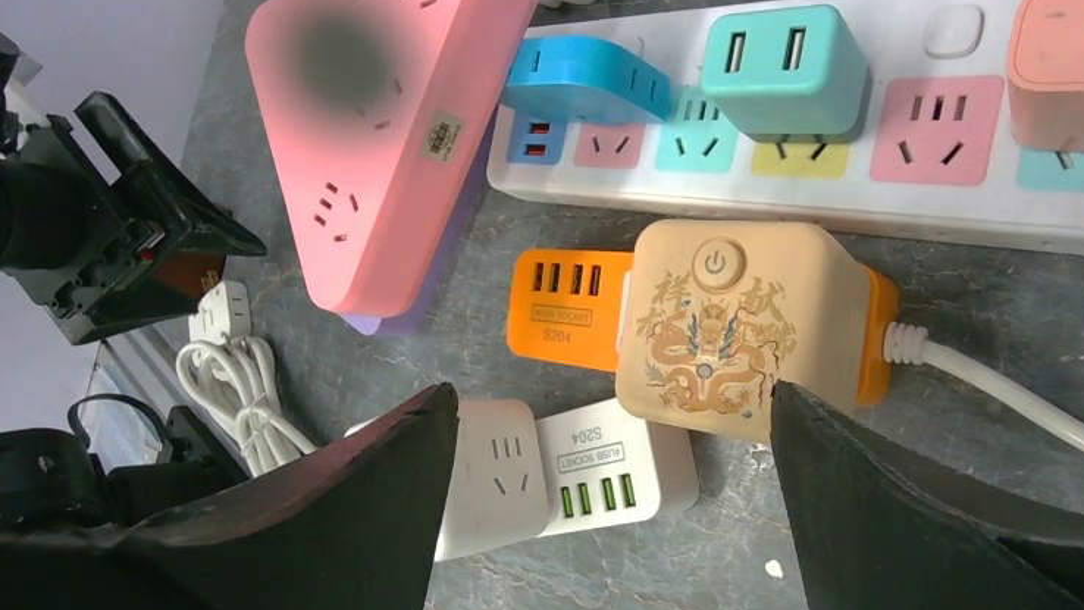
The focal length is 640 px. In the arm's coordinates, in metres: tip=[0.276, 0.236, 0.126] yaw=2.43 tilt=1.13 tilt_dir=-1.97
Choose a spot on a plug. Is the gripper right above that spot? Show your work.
Plug: pixel (620, 468)
Going straight down, the gripper lands at: (666, 399)
Error right in the picture ≈ -0.056 m
Error up in the picture ≈ -0.023 m
Picture right, in the arm's axes = (cos(yaw), sin(yaw)) = (cos(2.43), sin(2.43)) = (-0.757, 0.653)
Picture up, in the arm's axes = (-sin(yaw), cos(yaw)) = (-0.653, -0.757)
Move = error right × picture right + error up × picture up = -0.056 × (-0.757, 0.653) + (-0.023) × (-0.653, -0.757) = (0.057, -0.019) m
Goal = tip + move = (0.276, 0.236) + (0.057, -0.019) = (0.333, 0.217) m
Distance to move = √(0.057² + (-0.019)²) = 0.060 m
Lined up (within 0.02 m)? 0.060 ≥ 0.02, so no
